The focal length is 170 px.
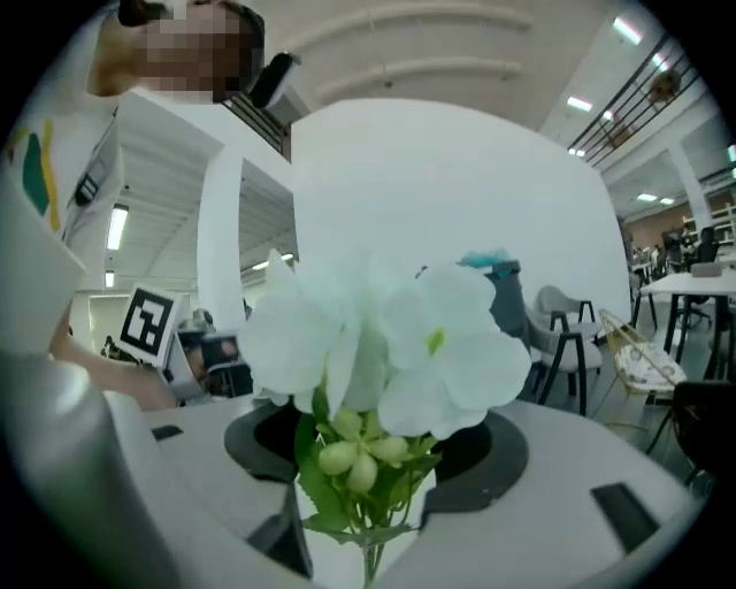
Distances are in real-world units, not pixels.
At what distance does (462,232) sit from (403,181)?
0.738 metres

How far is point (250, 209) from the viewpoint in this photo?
2033 mm

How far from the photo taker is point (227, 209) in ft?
3.154

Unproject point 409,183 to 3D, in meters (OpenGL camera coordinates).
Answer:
(0.352, 1.046, -1.452)

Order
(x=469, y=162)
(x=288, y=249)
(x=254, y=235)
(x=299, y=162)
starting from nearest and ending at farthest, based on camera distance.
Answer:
(x=469, y=162), (x=299, y=162), (x=254, y=235), (x=288, y=249)

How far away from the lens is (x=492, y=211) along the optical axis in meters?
1.289

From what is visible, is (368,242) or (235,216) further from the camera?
(368,242)

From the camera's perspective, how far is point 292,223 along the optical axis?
289.7 centimetres

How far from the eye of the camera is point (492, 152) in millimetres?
1233

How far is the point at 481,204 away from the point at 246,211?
2.874 m

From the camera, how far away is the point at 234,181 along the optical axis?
100.1 centimetres

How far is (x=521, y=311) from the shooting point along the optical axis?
2.135ft

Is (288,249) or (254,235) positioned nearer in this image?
(254,235)

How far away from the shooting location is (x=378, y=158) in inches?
59.38

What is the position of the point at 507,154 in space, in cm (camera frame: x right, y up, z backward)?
(136.4, 141.7, -119.6)

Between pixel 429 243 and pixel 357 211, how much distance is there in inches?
29.67

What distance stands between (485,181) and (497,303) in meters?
1.366

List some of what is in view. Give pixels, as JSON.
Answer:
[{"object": "flowers", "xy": [380, 335]}]
